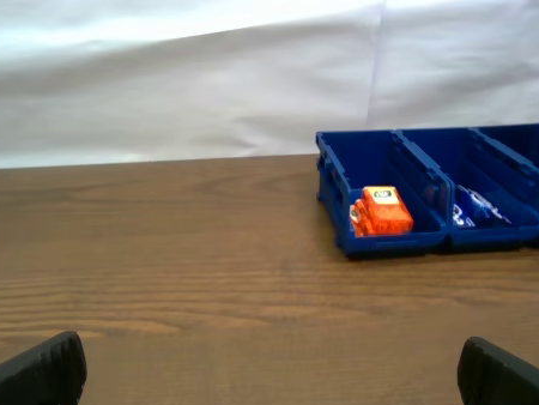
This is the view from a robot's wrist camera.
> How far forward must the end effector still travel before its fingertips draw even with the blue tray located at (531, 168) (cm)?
About 30 cm along the axis.
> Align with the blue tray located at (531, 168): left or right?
Right, I think.
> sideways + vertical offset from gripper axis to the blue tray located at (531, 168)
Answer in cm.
Go 24 cm right and 5 cm down.
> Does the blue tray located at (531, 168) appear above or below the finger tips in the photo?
The blue tray located at (531, 168) appears above the finger tips in the photo.
